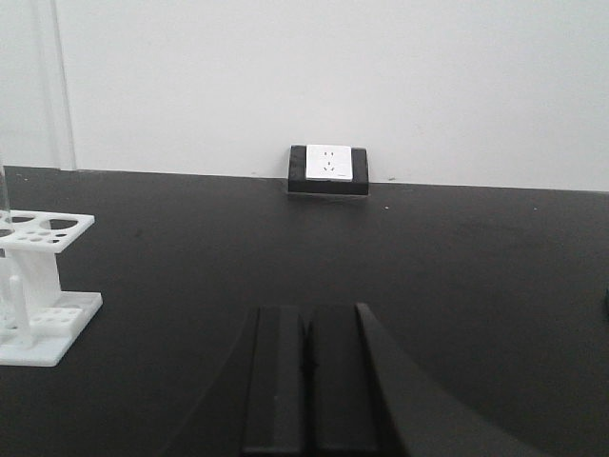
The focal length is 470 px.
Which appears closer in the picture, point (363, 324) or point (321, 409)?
point (321, 409)

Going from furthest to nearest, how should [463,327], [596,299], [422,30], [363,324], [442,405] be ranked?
[422,30] > [596,299] > [463,327] > [363,324] > [442,405]

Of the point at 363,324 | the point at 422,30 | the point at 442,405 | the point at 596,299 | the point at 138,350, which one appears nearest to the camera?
the point at 442,405

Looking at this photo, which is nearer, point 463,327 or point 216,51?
point 463,327

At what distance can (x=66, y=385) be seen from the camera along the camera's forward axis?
0.365 metres

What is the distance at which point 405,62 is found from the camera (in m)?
0.859

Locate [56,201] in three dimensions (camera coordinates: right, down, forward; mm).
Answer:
(-392, -21, 746)

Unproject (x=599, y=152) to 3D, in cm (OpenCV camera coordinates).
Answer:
(57.0, -12.0, 91.8)

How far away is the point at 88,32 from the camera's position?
0.832 metres

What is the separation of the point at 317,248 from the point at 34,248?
33.9cm

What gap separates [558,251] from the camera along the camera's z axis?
0.648m

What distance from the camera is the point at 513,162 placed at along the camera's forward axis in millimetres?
927

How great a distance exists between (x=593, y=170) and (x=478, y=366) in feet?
2.317

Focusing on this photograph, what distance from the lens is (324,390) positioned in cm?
8.5

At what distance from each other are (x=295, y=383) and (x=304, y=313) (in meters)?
0.392

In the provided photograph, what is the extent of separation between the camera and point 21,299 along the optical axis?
379 millimetres

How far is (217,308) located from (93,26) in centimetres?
62.1

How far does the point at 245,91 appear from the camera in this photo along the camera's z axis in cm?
87.3

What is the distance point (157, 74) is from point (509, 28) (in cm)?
63.7

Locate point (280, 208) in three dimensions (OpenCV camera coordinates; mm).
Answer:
(-40, -9, 761)

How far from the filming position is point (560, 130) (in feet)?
2.963

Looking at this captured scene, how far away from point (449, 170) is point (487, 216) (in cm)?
18.6

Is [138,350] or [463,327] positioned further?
[463,327]
